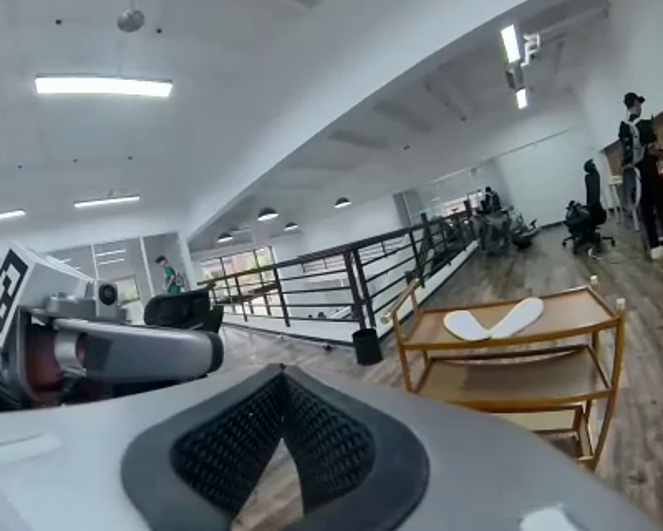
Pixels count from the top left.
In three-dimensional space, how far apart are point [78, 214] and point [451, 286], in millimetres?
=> I'd say 7076 mm.
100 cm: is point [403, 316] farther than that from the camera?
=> Yes.
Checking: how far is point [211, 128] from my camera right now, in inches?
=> Its depth is about 142.4 in.
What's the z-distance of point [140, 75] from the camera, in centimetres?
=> 195.2 cm.
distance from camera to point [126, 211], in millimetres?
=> Point [126, 211] sits about 4227 mm away.
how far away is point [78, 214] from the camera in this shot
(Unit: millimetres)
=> Approximately 3490 mm.
